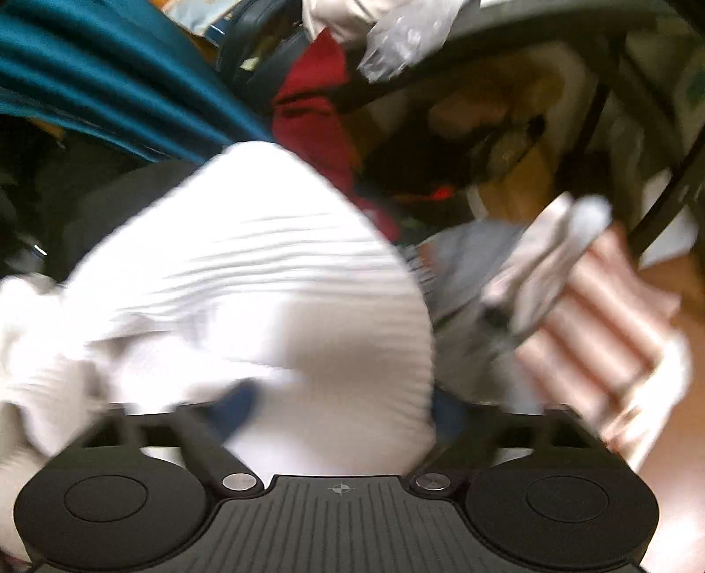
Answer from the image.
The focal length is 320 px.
1. Next, the distance between the spot at pixel (109, 120) and the spot at pixel (155, 100). Measure in cm. Format: JSON
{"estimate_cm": 8.7}
2. What's the spatial distance between the spot at pixel (86, 473) and the spot at pixel (531, 195)? Measure in cm. Format: JSON
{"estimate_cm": 75.5}
3. What distance is the spot at pixel (226, 115) from the camera at? Measure in cm. Format: JSON
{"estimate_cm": 35.3}
4. What distance is the spot at pixel (531, 195) from the camera at? Measure in cm. Format: JSON
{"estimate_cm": 57.6}
